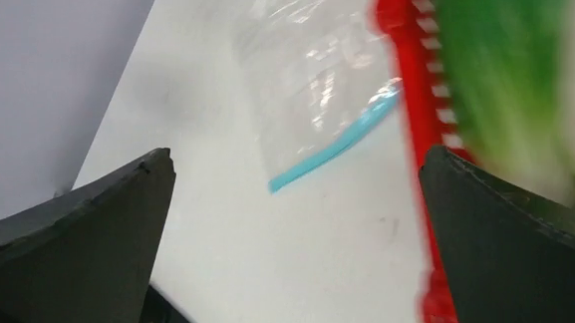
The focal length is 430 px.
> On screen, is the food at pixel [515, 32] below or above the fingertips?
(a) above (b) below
(a)
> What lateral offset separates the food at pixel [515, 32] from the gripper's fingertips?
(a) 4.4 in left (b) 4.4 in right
(b)
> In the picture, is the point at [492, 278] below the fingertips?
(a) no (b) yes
(b)
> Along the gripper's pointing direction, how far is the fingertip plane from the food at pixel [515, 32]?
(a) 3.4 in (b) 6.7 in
(a)
